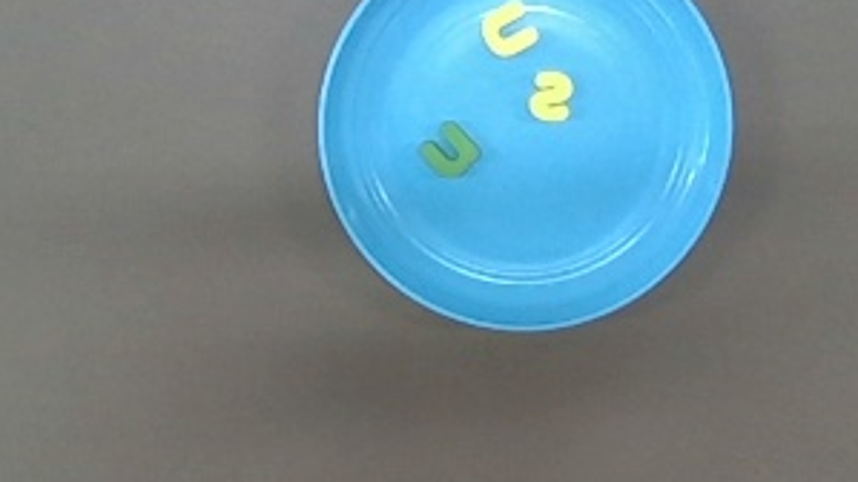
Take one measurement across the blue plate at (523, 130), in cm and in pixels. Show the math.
Real span ≈ 19.5 cm
Opposite edges: (319, 126), (730, 126)
Span in the image = 730 - 319 = 411 px
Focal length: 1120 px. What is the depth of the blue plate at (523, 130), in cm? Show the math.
Depth = focal length * real span / span in the image = 1120 * 19.5 / 411 = 53.1 cm
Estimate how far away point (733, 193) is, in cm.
55.9
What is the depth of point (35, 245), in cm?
56.7
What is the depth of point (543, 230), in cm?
55.6
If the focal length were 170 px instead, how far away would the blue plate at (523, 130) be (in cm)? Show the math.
Depth = focal length * real span / span in the image = 170 * 19.5 / 411 = 8.1 cm
